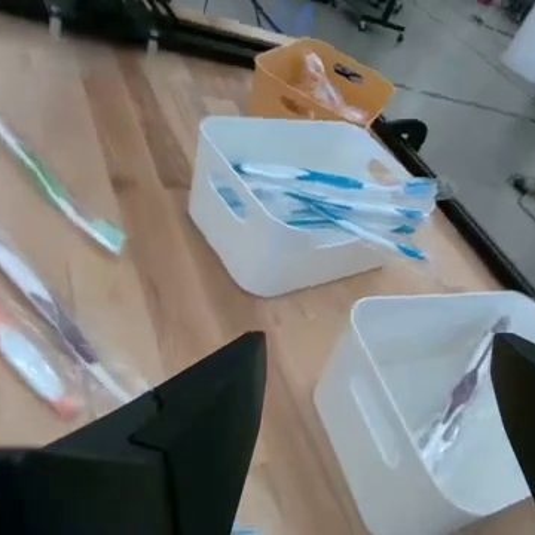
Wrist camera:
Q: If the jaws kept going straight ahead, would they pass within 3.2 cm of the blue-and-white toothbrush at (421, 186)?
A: No.
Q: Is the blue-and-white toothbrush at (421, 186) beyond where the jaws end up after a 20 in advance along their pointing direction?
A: No.
